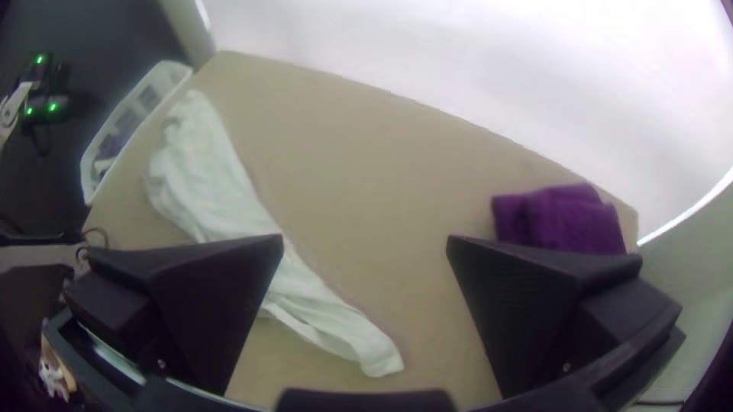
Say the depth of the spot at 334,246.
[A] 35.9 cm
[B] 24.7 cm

A

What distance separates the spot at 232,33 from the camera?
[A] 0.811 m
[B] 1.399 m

A

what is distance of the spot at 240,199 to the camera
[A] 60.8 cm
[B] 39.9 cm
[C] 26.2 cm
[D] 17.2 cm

B

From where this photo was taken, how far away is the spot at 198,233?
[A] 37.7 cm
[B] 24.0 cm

A

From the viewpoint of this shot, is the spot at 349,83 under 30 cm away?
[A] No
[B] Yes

A

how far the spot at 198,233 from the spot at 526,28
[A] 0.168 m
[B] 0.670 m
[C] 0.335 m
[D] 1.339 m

B

